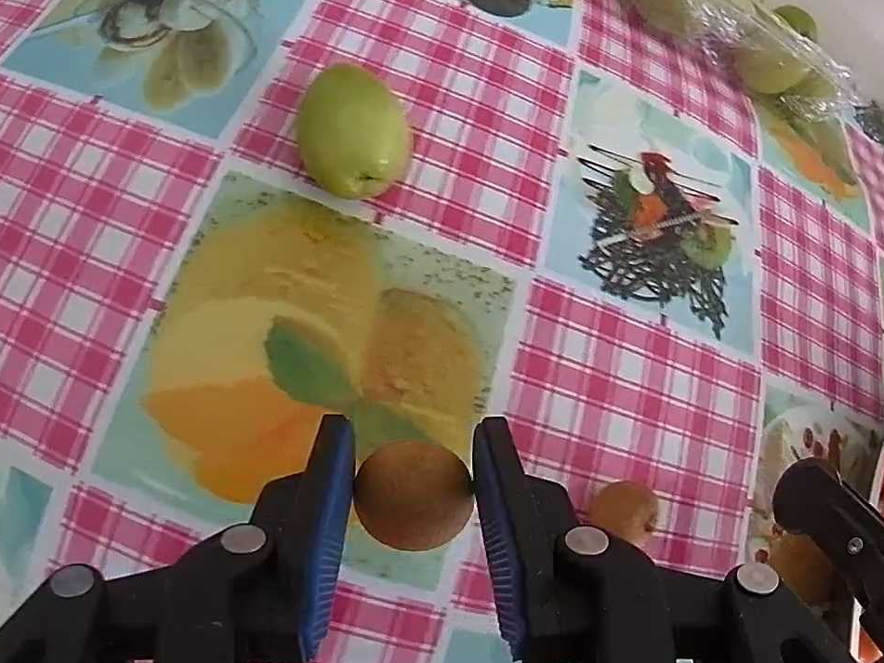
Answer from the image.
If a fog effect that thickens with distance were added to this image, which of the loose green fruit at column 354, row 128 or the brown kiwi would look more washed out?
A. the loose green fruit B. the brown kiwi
A
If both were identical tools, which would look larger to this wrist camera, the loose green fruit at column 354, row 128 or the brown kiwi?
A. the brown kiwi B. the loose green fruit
A
